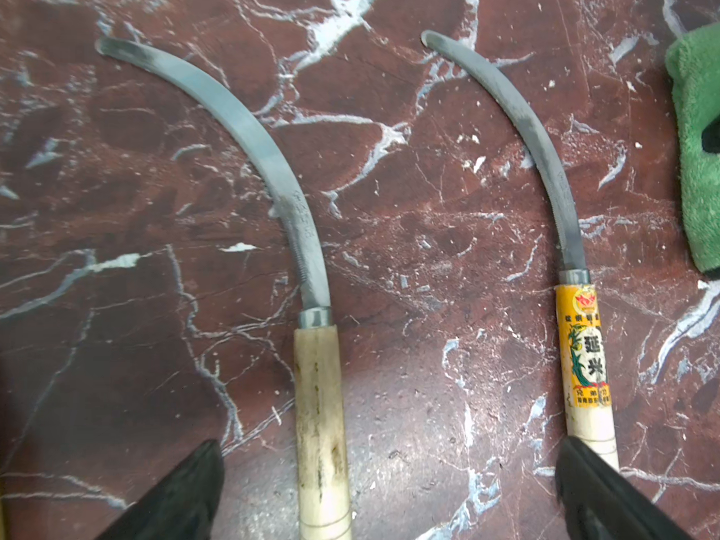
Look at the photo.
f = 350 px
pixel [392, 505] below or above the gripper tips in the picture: Below.
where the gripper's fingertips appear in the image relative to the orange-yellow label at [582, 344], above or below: Below.
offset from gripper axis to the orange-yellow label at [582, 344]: 11 cm to the right and 4 cm down.
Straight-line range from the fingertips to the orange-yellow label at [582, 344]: 14 cm.
